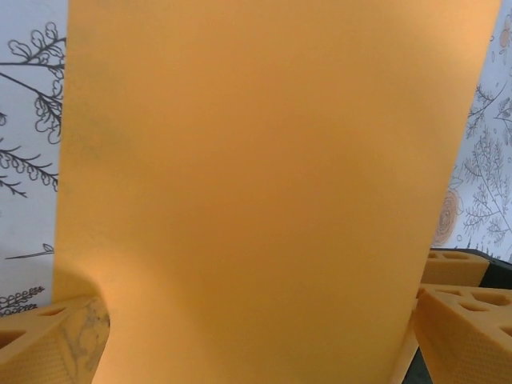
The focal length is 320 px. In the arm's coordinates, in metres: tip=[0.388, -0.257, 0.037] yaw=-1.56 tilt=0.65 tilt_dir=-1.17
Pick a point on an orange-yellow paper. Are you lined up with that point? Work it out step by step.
Orange-yellow paper: pixel (260, 148)
Where the gripper would land if lowered straight down: (229, 286)
Offset right in the picture ≈ 0.012 m
Offset up in the picture ≈ 0.047 m
Picture right, in the arm's axes = (cos(yaw), sin(yaw)) = (cos(-1.56), sin(-1.56)) = (0.011, -1.000)
Picture up, in the arm's axes = (-sin(yaw), cos(yaw)) = (1.000, 0.011)
Move = offset right × picture right + offset up × picture up = 0.012 × (0.011, -1.000) + 0.047 × (1.000, 0.011) = (0.047, -0.011) m
Goal = tip + move = (0.388, -0.257) + (0.047, -0.011) = (0.435, -0.268) m
Length of the move = √(0.047² + (-0.011)²) = 0.048 m
Lined up (within 0.02 m)? 0.048 ≥ 0.02, so no
